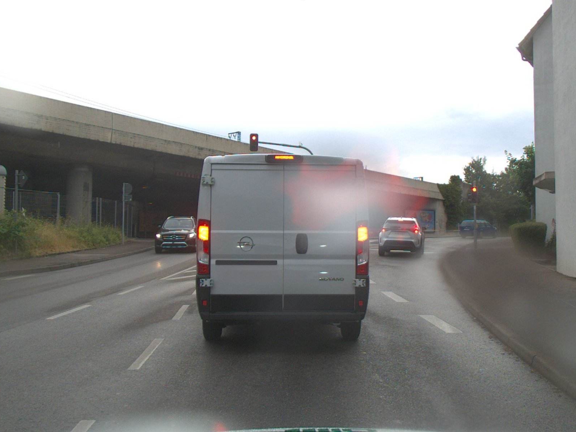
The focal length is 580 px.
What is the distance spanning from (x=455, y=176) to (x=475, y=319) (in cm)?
6817

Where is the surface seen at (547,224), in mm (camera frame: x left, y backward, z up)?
(-9533, -21198, -294)

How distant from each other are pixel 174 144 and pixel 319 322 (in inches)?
1284

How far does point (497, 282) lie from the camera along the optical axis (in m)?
12.7

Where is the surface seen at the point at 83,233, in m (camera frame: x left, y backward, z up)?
(9.48, -27.17, -0.76)

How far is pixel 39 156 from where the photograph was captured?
34.1 m

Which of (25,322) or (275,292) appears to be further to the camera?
(25,322)

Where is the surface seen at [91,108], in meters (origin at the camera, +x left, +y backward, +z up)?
(11.40, -33.95, 5.95)

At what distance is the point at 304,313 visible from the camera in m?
6.58

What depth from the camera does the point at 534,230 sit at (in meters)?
20.8

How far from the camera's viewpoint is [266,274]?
21.7ft

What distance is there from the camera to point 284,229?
262 inches

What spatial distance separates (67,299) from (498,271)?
10.5 metres

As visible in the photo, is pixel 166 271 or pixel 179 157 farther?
pixel 179 157

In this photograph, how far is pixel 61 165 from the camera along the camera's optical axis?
1520 inches

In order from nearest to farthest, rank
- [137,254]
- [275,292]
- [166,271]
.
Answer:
1. [275,292]
2. [166,271]
3. [137,254]

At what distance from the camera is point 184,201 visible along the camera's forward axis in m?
68.1

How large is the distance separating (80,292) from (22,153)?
2419 centimetres

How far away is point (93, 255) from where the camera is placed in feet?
76.5

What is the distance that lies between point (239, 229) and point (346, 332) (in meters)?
1.65

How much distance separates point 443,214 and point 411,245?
51646 mm

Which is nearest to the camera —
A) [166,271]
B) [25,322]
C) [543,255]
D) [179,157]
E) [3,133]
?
[25,322]

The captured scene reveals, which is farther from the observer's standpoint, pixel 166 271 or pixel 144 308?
pixel 166 271
